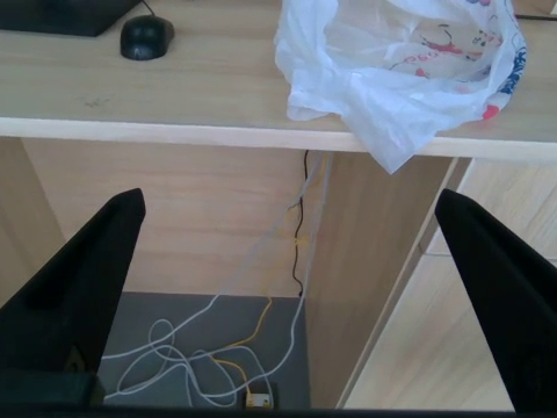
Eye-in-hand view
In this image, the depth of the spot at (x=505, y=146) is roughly 0.334m.
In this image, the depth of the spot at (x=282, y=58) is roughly 0.339m.
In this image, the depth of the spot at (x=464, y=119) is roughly 0.310m.
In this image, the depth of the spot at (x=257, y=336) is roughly 1.174m.
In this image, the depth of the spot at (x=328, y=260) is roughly 0.895m.
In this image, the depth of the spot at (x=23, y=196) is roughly 0.874m.
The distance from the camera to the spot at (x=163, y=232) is 1.062m.
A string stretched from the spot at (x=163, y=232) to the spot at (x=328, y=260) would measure 0.473m.
